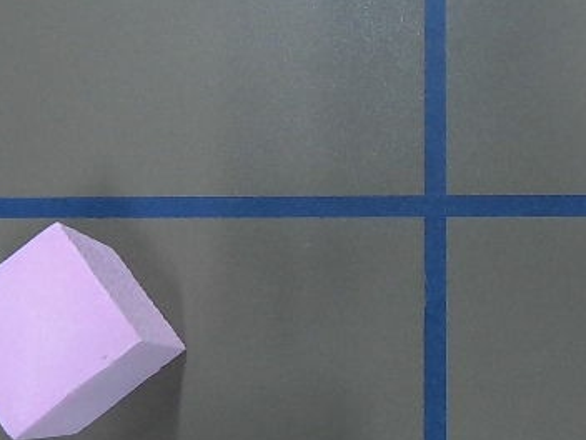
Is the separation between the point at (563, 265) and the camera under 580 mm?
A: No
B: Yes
B
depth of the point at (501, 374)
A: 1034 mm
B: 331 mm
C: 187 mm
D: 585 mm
B
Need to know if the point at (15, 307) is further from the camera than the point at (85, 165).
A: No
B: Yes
A
